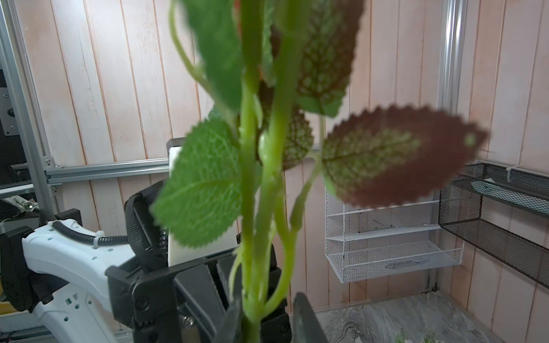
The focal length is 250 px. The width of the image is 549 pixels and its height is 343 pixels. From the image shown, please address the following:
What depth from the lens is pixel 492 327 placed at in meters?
0.650

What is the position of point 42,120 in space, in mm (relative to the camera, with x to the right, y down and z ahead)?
(-538, -112, 560)

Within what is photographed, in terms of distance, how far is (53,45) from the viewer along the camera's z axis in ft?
1.747

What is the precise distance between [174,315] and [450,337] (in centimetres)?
73.2

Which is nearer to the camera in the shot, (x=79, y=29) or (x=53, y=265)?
(x=53, y=265)

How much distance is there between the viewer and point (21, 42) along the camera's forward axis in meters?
0.518

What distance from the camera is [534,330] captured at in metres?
0.562

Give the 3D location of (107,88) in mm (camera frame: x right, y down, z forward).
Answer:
(-391, -182, 569)

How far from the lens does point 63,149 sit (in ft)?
1.904

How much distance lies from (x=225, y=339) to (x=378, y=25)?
74.2 cm

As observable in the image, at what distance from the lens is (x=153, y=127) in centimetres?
60.3

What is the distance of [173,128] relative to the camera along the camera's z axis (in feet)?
2.003

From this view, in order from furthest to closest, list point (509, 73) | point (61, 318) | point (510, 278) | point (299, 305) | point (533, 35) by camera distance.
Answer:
point (510, 278), point (509, 73), point (533, 35), point (61, 318), point (299, 305)

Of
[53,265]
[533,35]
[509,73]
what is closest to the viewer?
[53,265]

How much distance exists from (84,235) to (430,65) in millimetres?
829

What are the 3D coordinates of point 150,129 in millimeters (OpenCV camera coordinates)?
(-306, -97, 602)

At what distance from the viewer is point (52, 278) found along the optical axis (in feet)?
1.203

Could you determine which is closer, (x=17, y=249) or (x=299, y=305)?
(x=299, y=305)

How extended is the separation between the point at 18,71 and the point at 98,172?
250mm

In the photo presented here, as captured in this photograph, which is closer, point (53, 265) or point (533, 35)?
point (53, 265)

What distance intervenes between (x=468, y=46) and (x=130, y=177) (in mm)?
896

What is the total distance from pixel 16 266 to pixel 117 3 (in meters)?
0.514

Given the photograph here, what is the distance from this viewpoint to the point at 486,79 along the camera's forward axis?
1.974ft
